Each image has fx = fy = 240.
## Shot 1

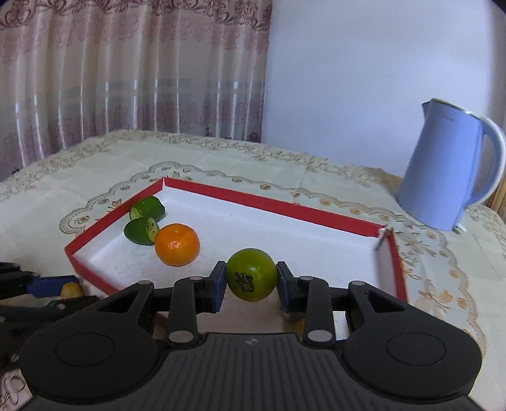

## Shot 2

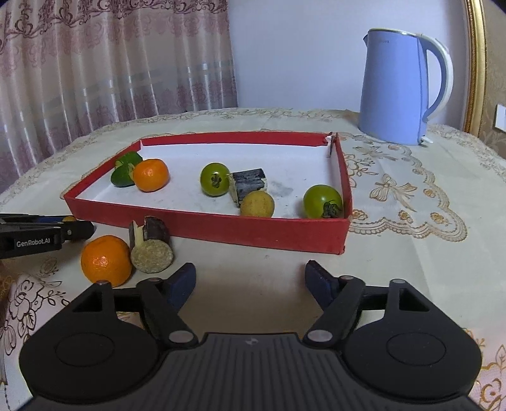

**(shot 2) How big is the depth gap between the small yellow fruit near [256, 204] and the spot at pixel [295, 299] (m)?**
0.051 meters

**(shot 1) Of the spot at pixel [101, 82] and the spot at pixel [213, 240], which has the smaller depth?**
The spot at pixel [213, 240]

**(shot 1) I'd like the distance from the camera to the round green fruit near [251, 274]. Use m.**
0.121 meters

